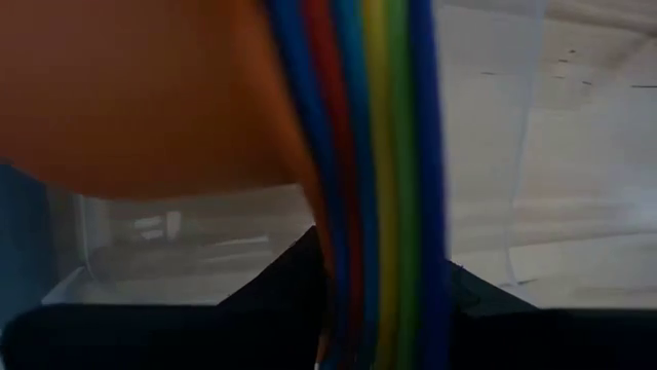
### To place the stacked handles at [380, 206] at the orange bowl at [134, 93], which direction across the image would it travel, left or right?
left

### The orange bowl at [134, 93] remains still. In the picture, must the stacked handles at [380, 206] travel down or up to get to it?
up

